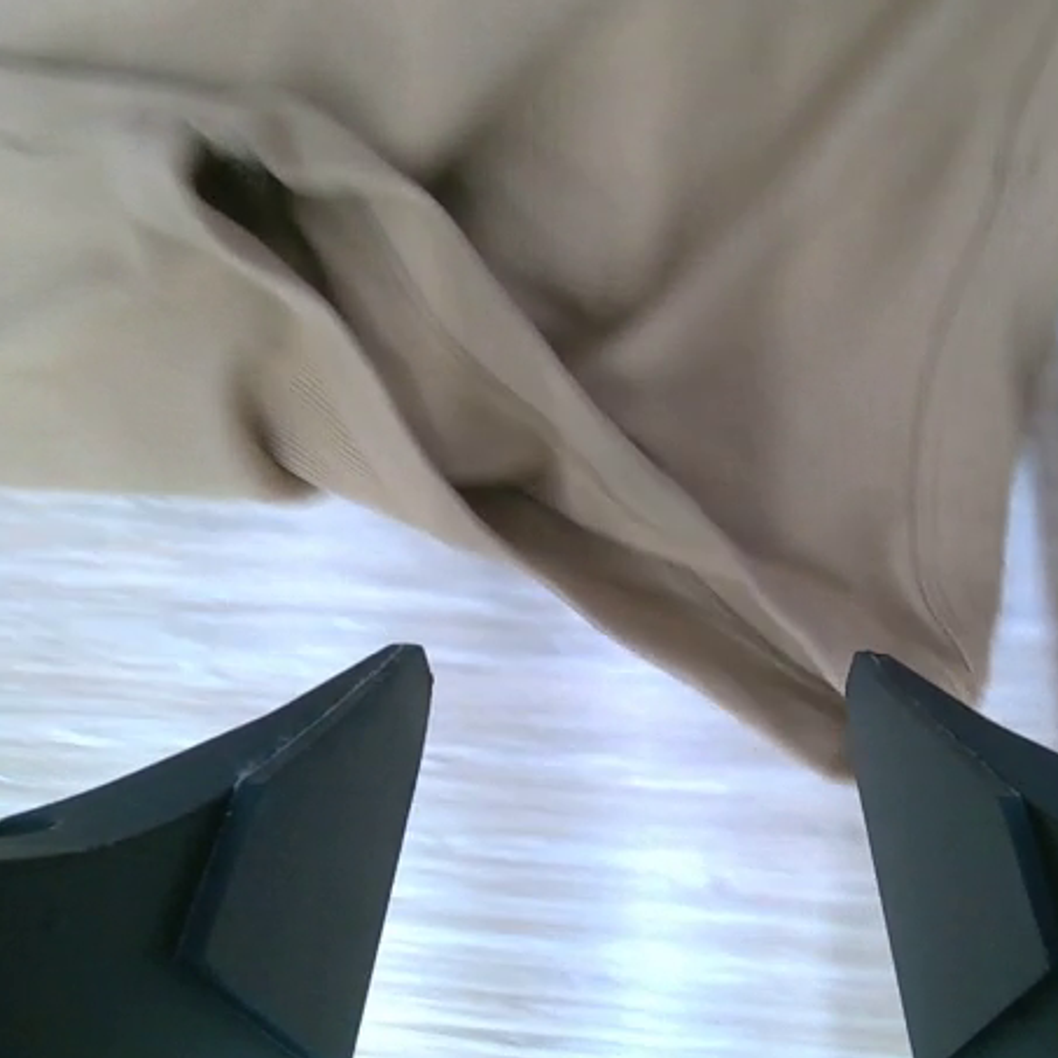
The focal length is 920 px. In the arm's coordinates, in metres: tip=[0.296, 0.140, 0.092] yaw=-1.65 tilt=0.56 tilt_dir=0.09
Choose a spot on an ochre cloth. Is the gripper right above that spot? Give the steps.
Ochre cloth: at (673, 297)
Spot straight below the gripper: (665, 549)
Offset right in the image ≈ 0.000 m
Offset up in the image ≈ 0.055 m
Image right, in the arm's axes = (cos(yaw), sin(yaw)) = (cos(-1.65), sin(-1.65)) = (-0.079, -0.997)
Image up, in the arm's axes = (-sin(yaw), cos(yaw)) = (0.997, -0.079)
Move = offset right × image right + offset up × image up = 0.000 × (-0.079, -0.997) + 0.055 × (0.997, -0.079) = (0.055, -0.004) m
Goal = tip + move = (0.296, 0.140) + (0.055, -0.004) = (0.351, 0.136) m
Distance to move = √(0.055² + (-0.004)²) = 0.055 m
Lined up (within 0.02 m)? 0.055 ≥ 0.02, so no
